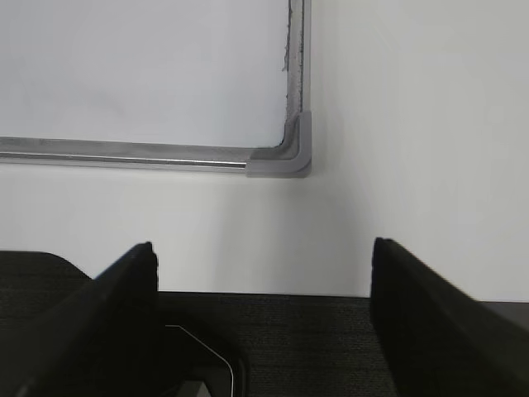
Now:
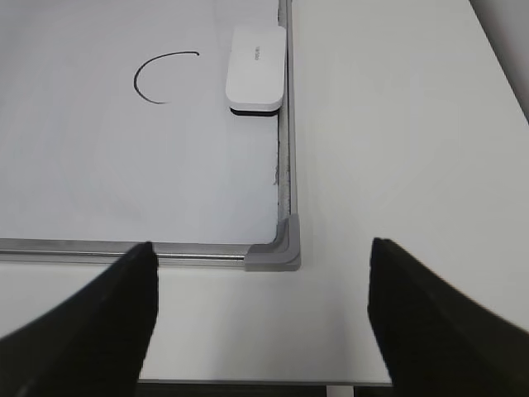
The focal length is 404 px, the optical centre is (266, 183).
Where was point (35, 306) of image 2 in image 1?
[18, 213]
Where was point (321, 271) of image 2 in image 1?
[333, 179]
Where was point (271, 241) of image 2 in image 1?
[278, 143]
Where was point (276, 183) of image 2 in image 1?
[285, 68]
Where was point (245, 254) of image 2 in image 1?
[246, 160]
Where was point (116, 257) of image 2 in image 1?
[100, 161]
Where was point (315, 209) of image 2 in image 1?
[331, 103]
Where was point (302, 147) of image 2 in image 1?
[319, 17]
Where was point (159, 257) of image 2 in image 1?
[148, 161]
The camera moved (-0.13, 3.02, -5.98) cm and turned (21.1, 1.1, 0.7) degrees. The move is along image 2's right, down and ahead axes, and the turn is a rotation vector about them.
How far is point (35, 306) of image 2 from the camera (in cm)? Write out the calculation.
In image 1: (18, 213)
Lens distortion: small
With the camera's turn undone = (18, 213) rotated by (-21.1, -1.1, -0.7) degrees = (-19, 380)
Parallax in y = 380 − 306 = 74 px
Pixels from centre = 380 − 183 = 197 px
Depth = (focal length × move down − pixels from centre × move ahead) ÷ parallax = (404 × 3.02 − 197 × (-5.98)) ÷ 74 = (1220.08 − (-1178.06)) ÷ 74 = 2398.14 ÷ 74 = 32.4 cm
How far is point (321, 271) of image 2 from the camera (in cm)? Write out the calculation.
In image 1: (333, 179)
Lens distortion: small
With the camera's turn undone = (333, 179) rotated by (-21.1, -1.1, -0.7) degrees = (330, 333)
Parallax in y = 333 − 271 = 62 px
Pixels from centre = 333 − 183 = 150 px
Depth = (focal length × move down − pixels from centre × move ahead) ÷ parallax = (404 × 3.02 − 150 × (-5.98)) ÷ 62 = (1220.08 − (-897)) ÷ 62 = 2117.08 ÷ 62 = 34.1 cm
